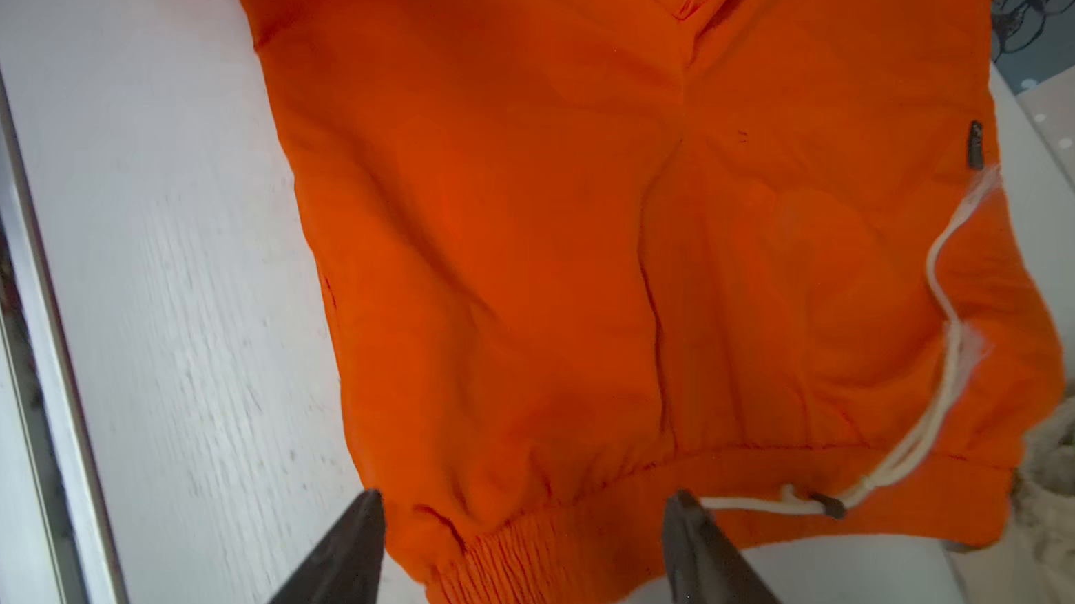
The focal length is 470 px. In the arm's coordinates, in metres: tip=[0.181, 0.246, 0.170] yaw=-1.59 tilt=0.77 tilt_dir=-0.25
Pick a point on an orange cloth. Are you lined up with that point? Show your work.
Orange cloth: pixel (632, 182)
Going straight down, the gripper lands at: (460, 443)
Error right in the picture ≈ 0.105 m
Error up in the picture ≈ 0.141 m
Picture right, in the arm's axes = (cos(yaw), sin(yaw)) = (cos(-1.59), sin(-1.59)) = (-0.019, -1.000)
Picture up, in the arm's axes = (-sin(yaw), cos(yaw)) = (1.000, -0.019)
Move = error right × picture right + error up × picture up = 0.105 × (-0.019, -1.000) + 0.141 × (1.000, -0.019) = (0.139, -0.108) m
New position = tip + move = (0.181, 0.246) + (0.139, -0.108) = (0.320, 0.138) m
Distance to move = √(0.139² + (-0.108)²) = 0.176 m
Lined up (within 0.02 m)? 0.176 ≥ 0.02, so no
